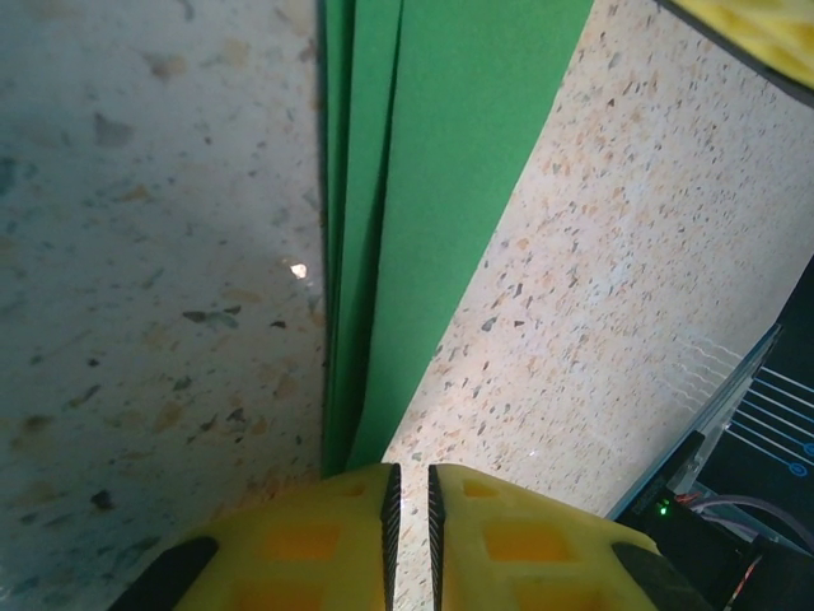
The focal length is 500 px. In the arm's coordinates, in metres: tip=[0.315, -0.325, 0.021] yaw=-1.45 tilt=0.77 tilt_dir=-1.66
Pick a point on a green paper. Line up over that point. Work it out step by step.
Green paper: pixel (481, 63)
Going straight down, the gripper lands at: (383, 459)
Error right in the image ≈ 0.020 m
Error up in the image ≈ 0.070 m
Image right, in the arm's axes = (cos(yaw), sin(yaw)) = (cos(-1.45), sin(-1.45)) = (0.121, -0.993)
Image up, in the arm's axes = (-sin(yaw), cos(yaw)) = (0.993, 0.121)
Move = error right × image right + error up × image up = 0.020 × (0.121, -0.993) + 0.070 × (0.993, 0.121) = (0.072, -0.011) m
Goal = tip + move = (0.315, -0.325) + (0.072, -0.011) = (0.387, -0.336) m
Length of the move = √(0.072² + (-0.011)²) = 0.073 m
Lined up before the move (within 0.02 m)? 0.073 ≥ 0.02, so no
